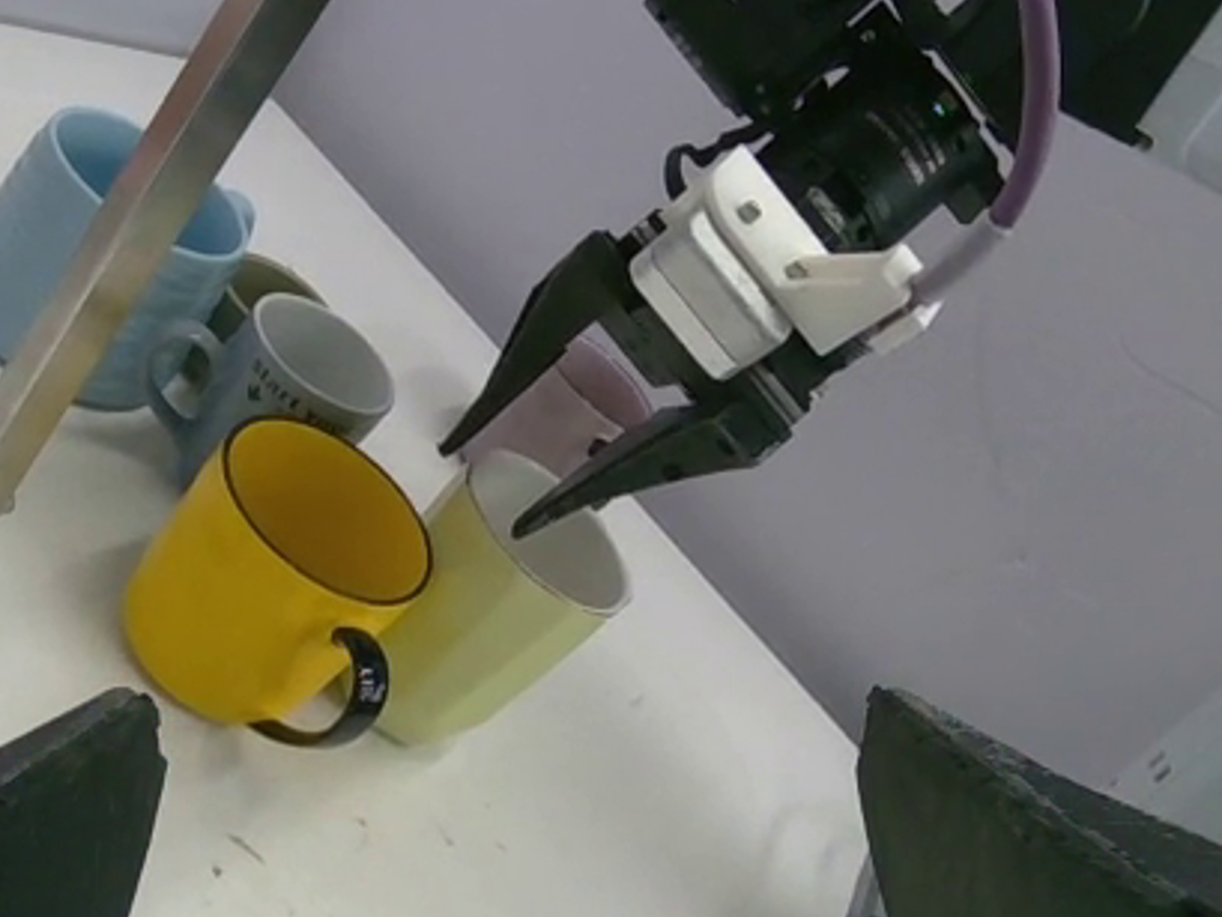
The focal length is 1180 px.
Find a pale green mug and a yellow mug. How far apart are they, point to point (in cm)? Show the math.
Pale green mug: pixel (506, 604), depth ≈ 43.4 cm
Yellow mug: pixel (249, 545), depth ≈ 38.4 cm
Difference in the image plane ≈ 8.6 cm
Depth difference = 43.4 − 38.4 = 5.0 cm
Straight-line distance = √(difference in the image plane² + depth difference²) = √(8.6² + 5.0²) = 9.9 cm
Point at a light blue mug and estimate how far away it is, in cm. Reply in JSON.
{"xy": [22, 243], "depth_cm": 46.1}
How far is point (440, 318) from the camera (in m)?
0.81
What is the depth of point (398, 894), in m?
0.44
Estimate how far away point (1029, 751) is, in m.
0.80
